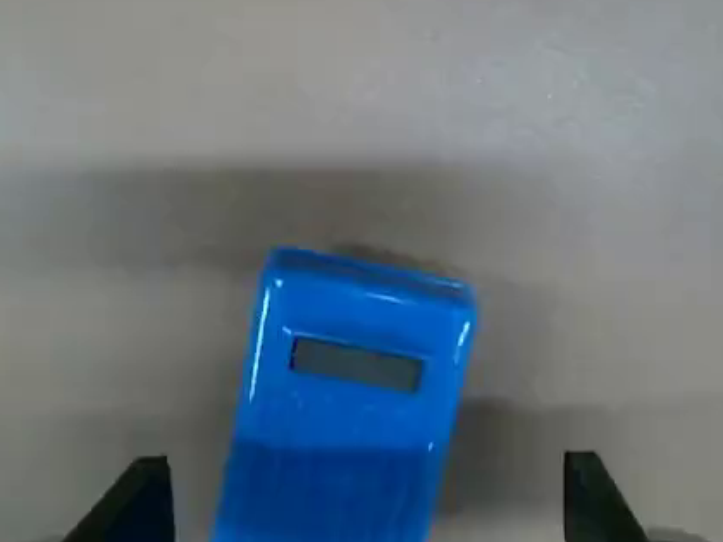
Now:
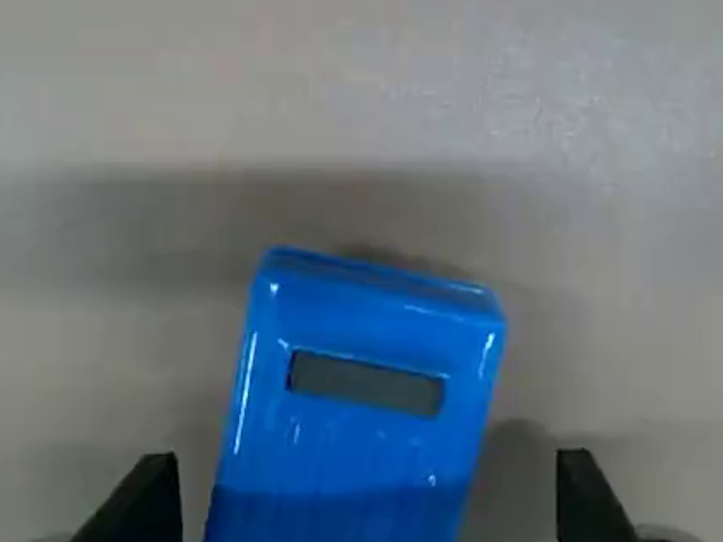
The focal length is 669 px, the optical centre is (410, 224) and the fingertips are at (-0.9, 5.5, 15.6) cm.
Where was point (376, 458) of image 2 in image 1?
[366, 426]
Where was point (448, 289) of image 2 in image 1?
[430, 284]
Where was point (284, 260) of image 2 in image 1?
[287, 259]
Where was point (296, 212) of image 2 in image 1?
[297, 214]
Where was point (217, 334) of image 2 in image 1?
[226, 321]
